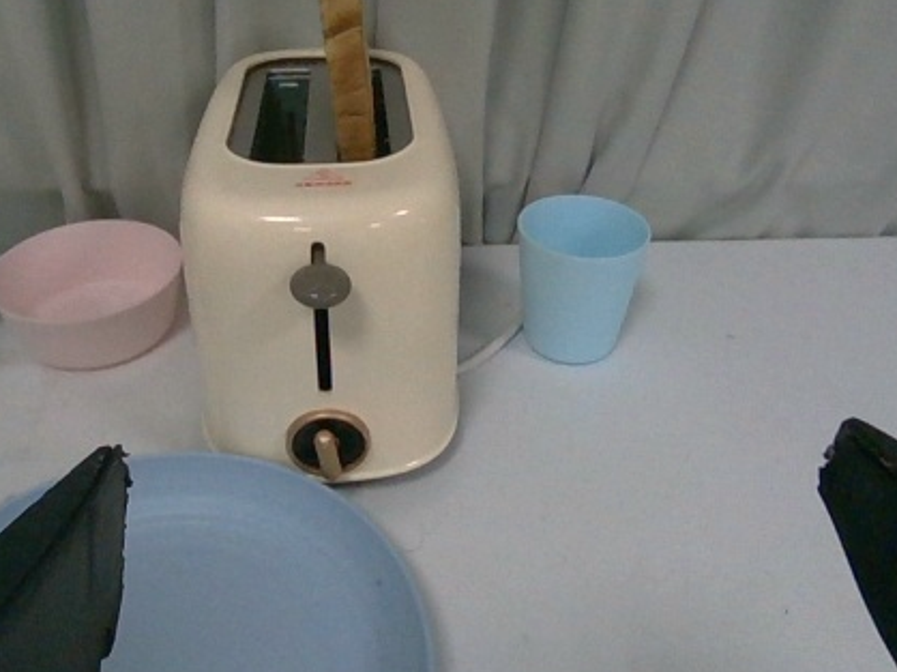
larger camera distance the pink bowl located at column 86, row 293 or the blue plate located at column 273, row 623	The pink bowl
